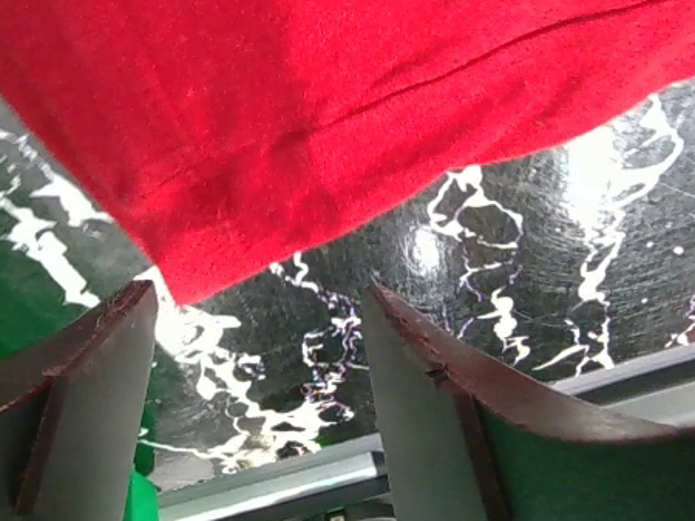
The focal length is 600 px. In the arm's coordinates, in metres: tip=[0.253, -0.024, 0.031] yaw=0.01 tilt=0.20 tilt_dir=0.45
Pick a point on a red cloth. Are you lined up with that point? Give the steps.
Red cloth: pixel (255, 36)
Going straight down, the gripper lands at: (249, 252)
Gap right in the image ≈ 0.003 m
Gap up in the image ≈ 0.059 m
Image right, in the arm's axes = (cos(yaw), sin(yaw)) = (cos(0.01), sin(0.01)) = (1.000, 0.010)
Image up, in the arm's axes = (-sin(yaw), cos(yaw)) = (-0.010, 1.000)
Move = gap right * image right + gap up * image up = 0.003 * (1.000, 0.010) + 0.059 * (-0.010, 1.000) = (0.002, 0.059) m
New position = tip + move = (0.253, -0.024) + (0.002, 0.059) = (0.255, 0.035) m
Length of the move = sqrt(0.002^2 + 0.059^2) = 0.059 m
Lined up (within 0.02 m)? 0.059 >= 0.02, so no
